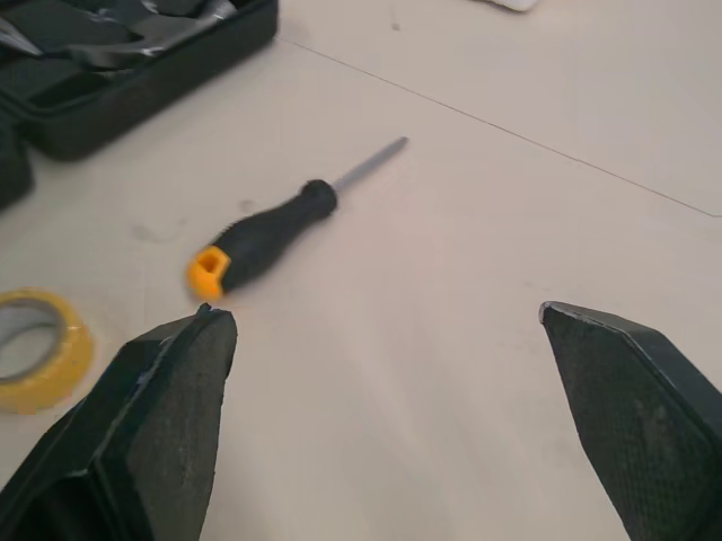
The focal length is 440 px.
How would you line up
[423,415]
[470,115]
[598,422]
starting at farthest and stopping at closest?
1. [470,115]
2. [423,415]
3. [598,422]

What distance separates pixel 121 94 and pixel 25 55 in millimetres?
68

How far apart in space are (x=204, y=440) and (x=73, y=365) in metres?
0.140

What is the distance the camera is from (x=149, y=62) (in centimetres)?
27.0

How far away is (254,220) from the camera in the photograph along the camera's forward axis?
21.9cm

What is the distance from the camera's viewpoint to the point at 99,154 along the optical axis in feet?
0.861

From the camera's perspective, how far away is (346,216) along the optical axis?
0.824ft

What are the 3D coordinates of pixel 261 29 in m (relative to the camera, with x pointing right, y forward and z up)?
(-0.074, 0.321, 0.176)

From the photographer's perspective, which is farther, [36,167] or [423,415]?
[36,167]

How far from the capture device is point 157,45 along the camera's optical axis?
0.278 m

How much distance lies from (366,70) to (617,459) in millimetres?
325

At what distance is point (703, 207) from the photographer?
0.953 feet

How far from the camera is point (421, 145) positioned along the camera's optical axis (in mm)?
293

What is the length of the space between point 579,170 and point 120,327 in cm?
29.0

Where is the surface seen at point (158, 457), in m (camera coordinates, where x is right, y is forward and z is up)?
(-0.028, 0.061, -0.026)

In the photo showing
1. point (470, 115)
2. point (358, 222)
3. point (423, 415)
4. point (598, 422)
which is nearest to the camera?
point (598, 422)

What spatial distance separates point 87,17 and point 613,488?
369 millimetres

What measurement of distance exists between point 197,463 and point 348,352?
0.133 m

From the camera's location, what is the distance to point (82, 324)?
0.188 meters

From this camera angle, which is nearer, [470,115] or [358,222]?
[358,222]

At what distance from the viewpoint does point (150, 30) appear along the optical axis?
286 mm

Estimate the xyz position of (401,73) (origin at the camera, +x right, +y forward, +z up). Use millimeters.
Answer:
(29, 339, 152)

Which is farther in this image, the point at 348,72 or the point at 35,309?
the point at 348,72
